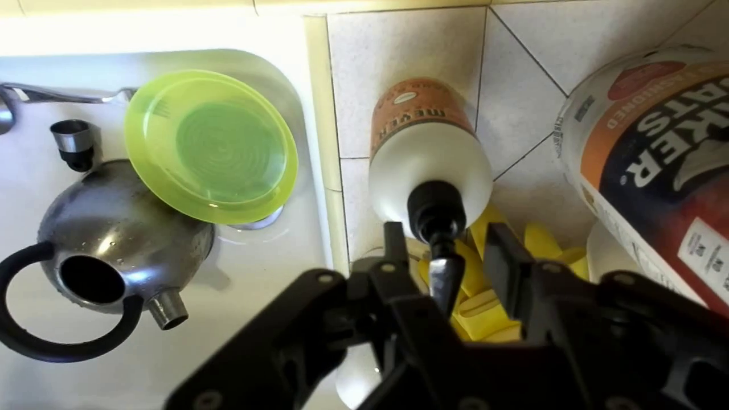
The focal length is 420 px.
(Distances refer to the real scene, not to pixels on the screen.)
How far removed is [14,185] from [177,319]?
29.6 centimetres

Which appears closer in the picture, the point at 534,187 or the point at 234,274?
the point at 534,187

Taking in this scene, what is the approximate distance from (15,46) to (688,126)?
1.451 feet

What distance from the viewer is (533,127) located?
1.062ft

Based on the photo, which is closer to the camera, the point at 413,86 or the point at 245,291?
the point at 413,86

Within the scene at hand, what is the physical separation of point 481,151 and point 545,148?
140 millimetres

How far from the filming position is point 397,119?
0.24 metres

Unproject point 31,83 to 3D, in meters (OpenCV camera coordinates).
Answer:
(-0.393, -0.144, 0.489)

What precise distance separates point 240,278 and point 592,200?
51.0 centimetres

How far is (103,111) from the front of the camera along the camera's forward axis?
0.50 meters

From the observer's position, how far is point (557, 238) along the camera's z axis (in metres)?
0.38

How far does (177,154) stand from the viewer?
1.558ft

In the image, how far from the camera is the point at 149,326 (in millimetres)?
649

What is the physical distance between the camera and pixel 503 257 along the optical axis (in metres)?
0.15

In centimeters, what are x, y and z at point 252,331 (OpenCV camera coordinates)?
(-2.7, 2.9, 9.7)

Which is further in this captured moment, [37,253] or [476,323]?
[37,253]

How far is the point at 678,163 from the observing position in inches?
7.70

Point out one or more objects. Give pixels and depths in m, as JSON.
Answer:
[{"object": "sink", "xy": [247, 292], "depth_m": 0.651}, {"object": "counter", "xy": [399, 49], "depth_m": 0.295}, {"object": "kettle", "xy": [122, 222], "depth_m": 0.490}]
